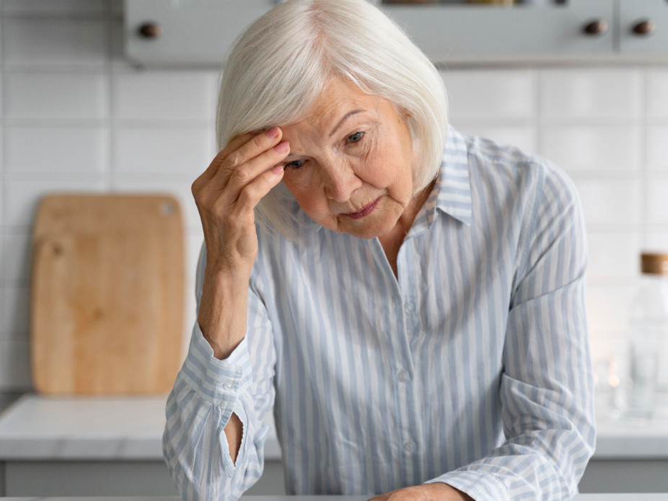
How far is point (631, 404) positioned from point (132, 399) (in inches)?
45.4

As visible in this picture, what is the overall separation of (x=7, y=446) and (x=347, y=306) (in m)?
0.87

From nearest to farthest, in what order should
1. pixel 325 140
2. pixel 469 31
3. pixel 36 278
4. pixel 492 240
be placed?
pixel 325 140
pixel 492 240
pixel 469 31
pixel 36 278

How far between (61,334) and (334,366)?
106 cm

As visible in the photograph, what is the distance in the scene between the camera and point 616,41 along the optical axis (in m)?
1.49

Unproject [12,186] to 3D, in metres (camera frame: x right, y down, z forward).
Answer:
(-0.82, -0.16, 1.87)

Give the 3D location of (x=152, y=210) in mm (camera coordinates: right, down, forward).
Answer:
(-460, -102, 1852)

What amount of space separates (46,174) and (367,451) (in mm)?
1243

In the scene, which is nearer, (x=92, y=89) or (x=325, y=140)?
(x=325, y=140)

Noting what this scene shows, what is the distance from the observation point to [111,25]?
6.07ft

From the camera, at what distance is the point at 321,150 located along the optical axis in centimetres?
80

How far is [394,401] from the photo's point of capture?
1007 mm

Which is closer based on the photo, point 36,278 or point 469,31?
point 469,31

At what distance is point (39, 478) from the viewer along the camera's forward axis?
1493mm

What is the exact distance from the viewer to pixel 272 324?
102 cm

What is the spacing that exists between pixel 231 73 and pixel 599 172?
129cm

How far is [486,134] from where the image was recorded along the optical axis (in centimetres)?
186

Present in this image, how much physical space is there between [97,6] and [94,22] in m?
0.04

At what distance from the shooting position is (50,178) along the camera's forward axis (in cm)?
187

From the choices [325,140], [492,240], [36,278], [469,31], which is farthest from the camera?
[36,278]

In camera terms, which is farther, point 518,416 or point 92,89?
point 92,89

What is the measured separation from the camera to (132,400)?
177cm

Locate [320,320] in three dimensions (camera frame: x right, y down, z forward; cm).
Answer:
(-2, 10, 101)
